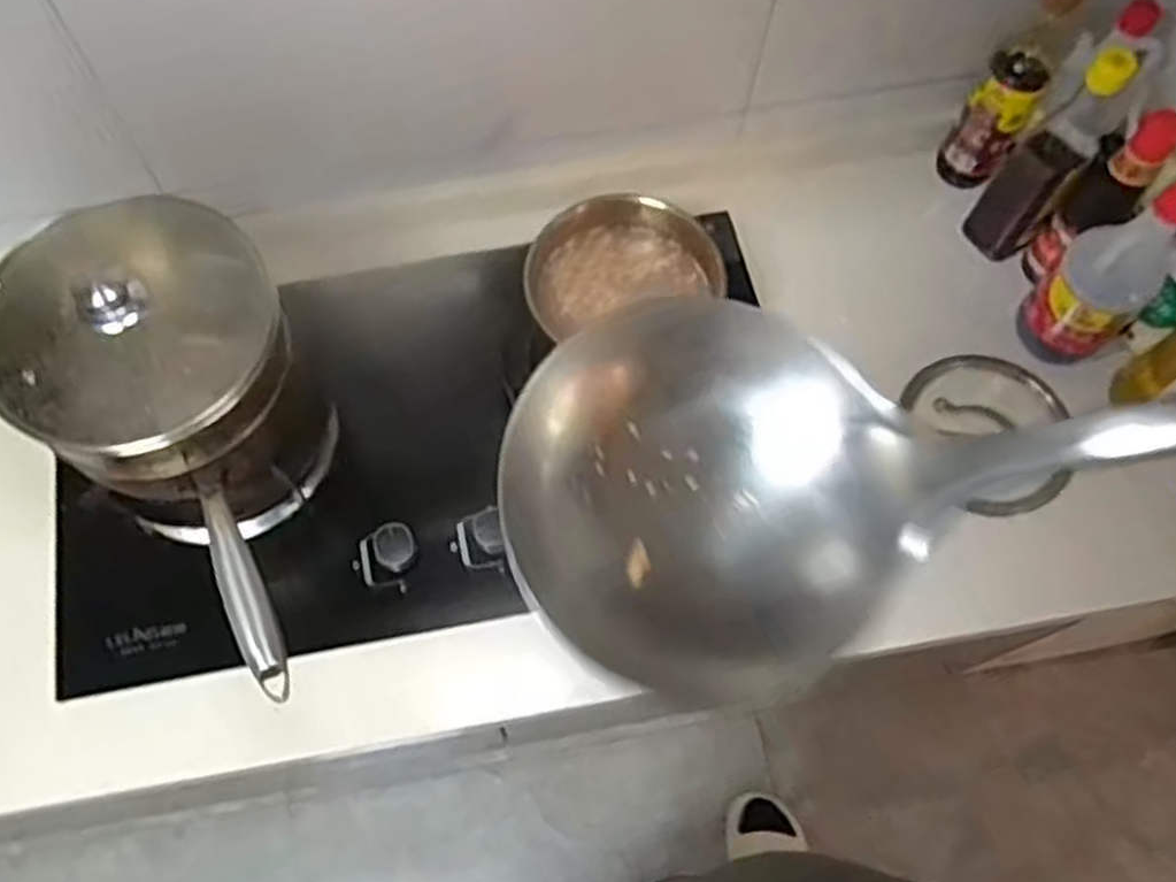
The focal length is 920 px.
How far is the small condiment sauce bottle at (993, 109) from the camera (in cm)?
102.3
